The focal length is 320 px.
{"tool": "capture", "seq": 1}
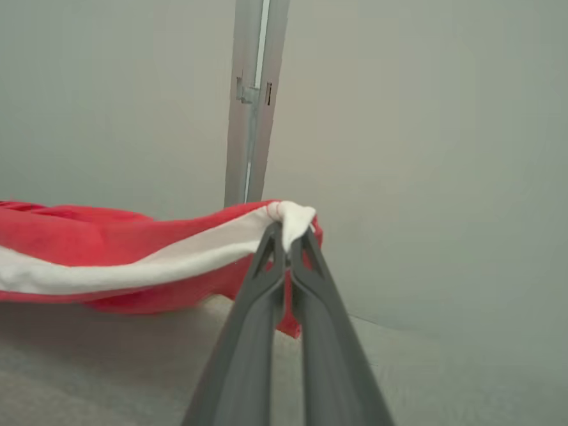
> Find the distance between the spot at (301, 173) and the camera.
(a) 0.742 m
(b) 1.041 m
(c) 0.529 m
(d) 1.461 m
(c) 0.529 m
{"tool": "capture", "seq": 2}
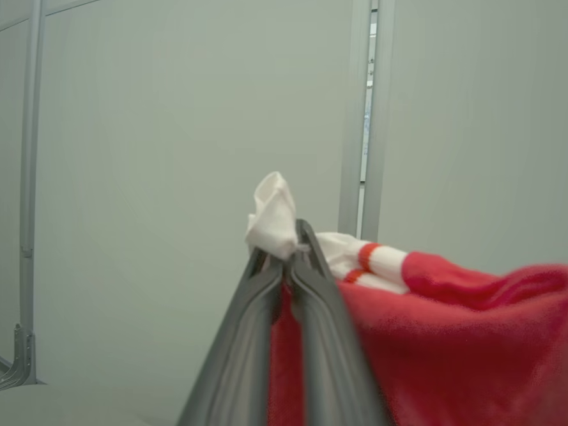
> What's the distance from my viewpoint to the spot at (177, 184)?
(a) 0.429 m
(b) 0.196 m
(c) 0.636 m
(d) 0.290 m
(c) 0.636 m
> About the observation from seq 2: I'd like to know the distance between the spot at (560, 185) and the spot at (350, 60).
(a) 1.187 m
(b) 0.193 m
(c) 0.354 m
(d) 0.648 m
(c) 0.354 m
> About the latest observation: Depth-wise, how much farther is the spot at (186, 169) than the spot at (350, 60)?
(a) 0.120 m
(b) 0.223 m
(a) 0.120 m
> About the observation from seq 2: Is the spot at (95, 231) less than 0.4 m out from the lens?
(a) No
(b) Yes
(a) No
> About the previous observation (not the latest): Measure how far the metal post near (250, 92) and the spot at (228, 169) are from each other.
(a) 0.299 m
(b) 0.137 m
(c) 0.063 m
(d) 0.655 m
(b) 0.137 m
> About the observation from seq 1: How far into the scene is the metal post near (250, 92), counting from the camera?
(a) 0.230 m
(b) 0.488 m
(b) 0.488 m
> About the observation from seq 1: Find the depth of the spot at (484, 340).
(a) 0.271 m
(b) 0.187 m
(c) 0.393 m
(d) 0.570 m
(d) 0.570 m
